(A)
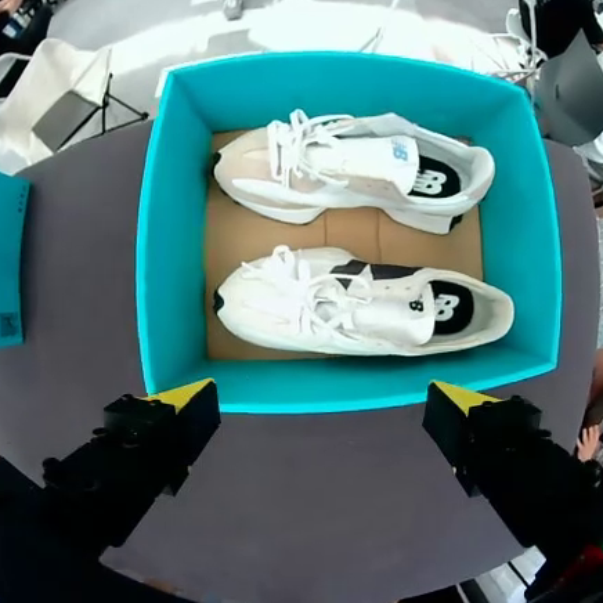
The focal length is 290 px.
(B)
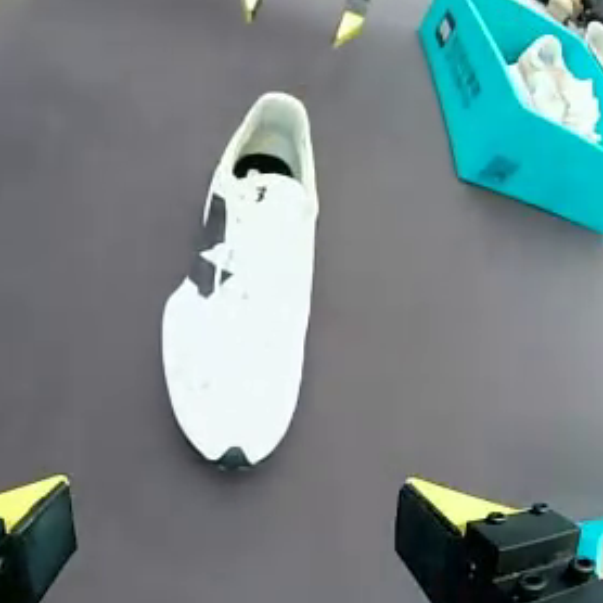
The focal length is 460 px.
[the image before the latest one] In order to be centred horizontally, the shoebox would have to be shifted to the right.
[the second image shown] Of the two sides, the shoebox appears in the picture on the right.
